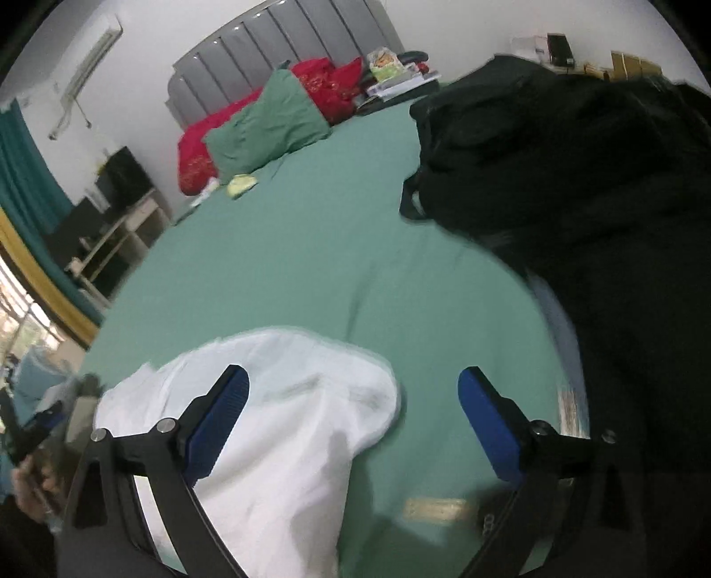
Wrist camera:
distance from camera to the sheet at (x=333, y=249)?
33.4 cm
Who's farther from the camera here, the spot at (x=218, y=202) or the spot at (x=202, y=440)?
The spot at (x=218, y=202)
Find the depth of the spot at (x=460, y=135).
24.0 cm
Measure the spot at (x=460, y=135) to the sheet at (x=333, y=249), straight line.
20.3 cm
